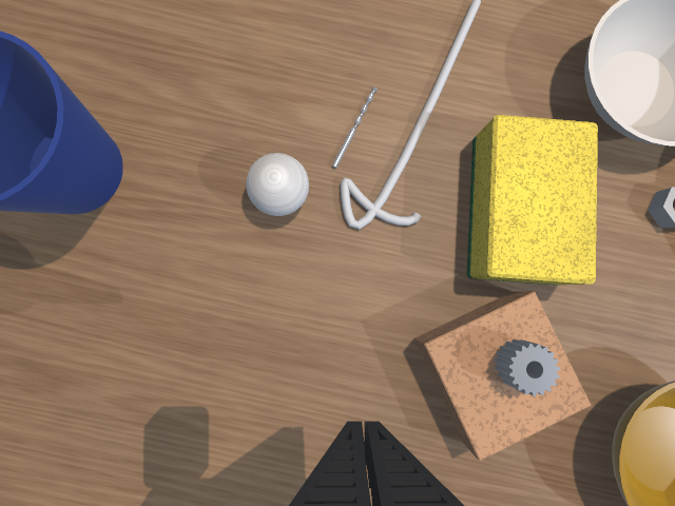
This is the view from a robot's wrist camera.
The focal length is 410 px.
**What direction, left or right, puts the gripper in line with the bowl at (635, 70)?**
right

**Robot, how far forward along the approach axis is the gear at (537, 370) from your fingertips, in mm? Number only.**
76

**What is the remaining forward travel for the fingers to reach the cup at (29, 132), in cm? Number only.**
13.6

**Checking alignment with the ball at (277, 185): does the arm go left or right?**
left

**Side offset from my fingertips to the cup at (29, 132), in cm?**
left 21.0

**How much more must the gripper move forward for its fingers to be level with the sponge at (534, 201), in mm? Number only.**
106

